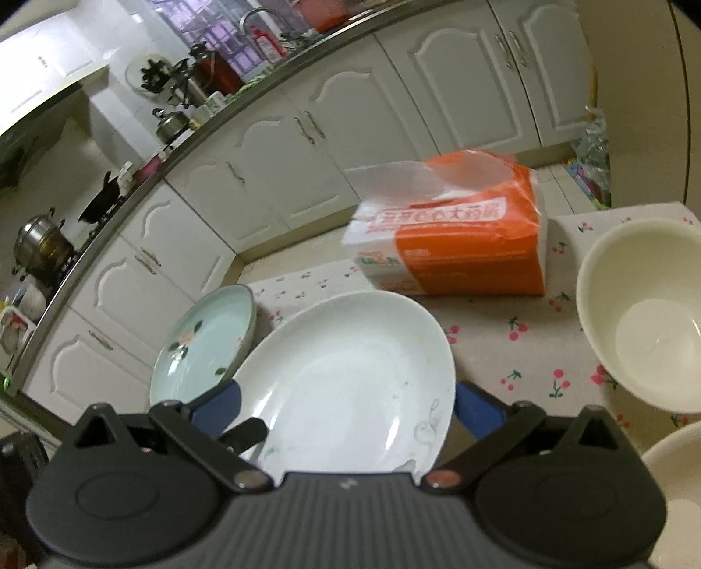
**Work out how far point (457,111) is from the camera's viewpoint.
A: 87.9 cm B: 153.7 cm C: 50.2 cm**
A

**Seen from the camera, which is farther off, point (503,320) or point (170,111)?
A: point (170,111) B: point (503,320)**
A

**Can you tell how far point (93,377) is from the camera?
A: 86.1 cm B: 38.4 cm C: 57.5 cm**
A

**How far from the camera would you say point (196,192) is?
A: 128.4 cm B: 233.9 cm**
A

